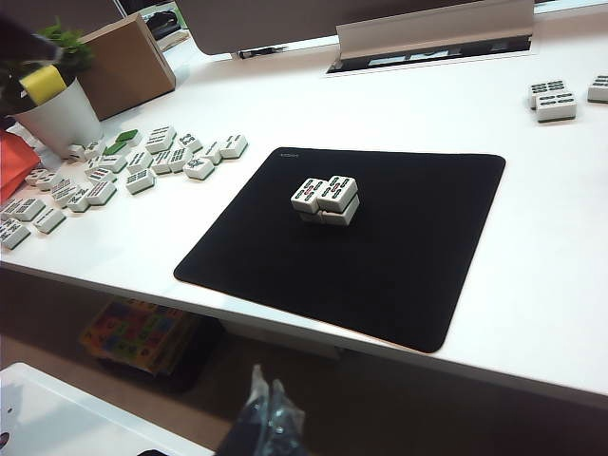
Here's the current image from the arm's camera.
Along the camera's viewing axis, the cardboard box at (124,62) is 102.7 centimetres out.
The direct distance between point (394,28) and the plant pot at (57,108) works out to 71.1 centimetres.
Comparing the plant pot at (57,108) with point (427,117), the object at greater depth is the plant pot at (57,108).
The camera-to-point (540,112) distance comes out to 55.8 centimetres.
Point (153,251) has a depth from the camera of 63.5 centimetres.
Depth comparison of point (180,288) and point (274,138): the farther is point (274,138).
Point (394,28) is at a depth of 85.1 centimetres.
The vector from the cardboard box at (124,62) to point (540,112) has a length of 90.3 centimetres.
